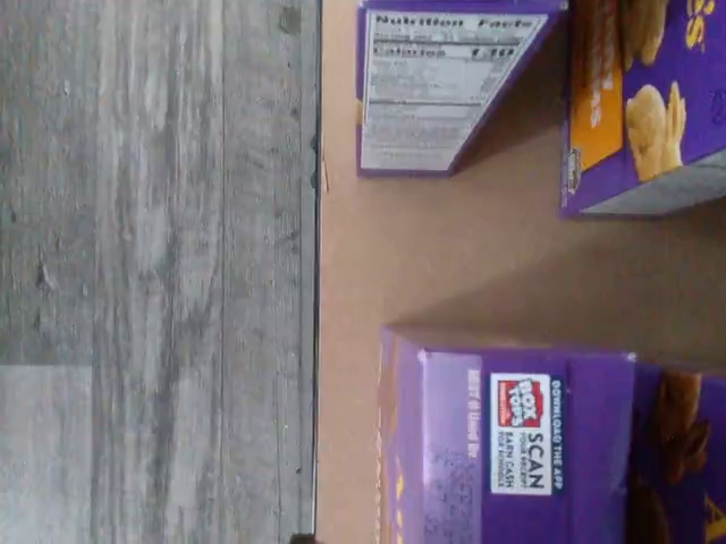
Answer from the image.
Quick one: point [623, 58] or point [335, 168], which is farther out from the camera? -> Point [335, 168].
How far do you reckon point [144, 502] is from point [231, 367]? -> 9.3 centimetres.
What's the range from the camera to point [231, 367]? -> 41.0 centimetres.
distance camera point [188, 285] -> 41.1 centimetres.
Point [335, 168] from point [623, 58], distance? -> 14.5 centimetres.
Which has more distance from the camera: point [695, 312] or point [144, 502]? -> Point [144, 502].
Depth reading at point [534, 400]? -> 14.3 centimetres.
